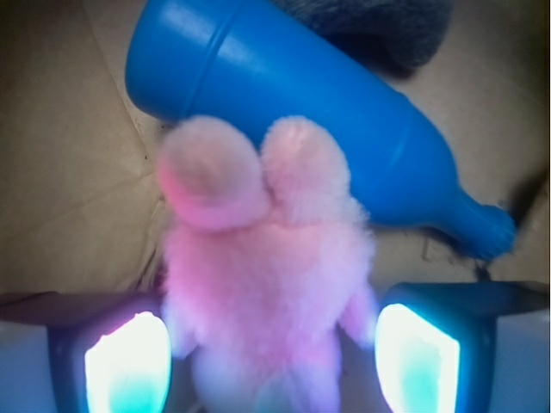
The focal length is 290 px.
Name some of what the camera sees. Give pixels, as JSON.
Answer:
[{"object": "grey plush animal", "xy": [379, 29]}, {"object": "blue bottle", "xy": [344, 129]}, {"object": "pink bunny", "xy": [268, 285]}]

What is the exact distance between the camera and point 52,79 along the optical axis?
0.130 meters
